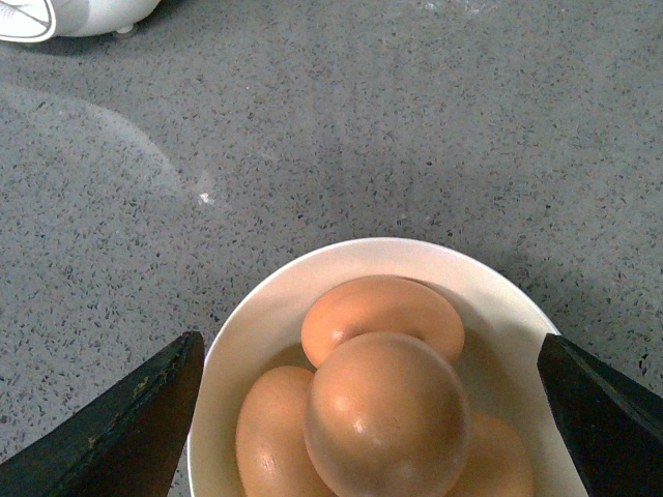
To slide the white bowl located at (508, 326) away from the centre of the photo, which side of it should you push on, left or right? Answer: Left.
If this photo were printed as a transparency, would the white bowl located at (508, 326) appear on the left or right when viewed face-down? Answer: Left.
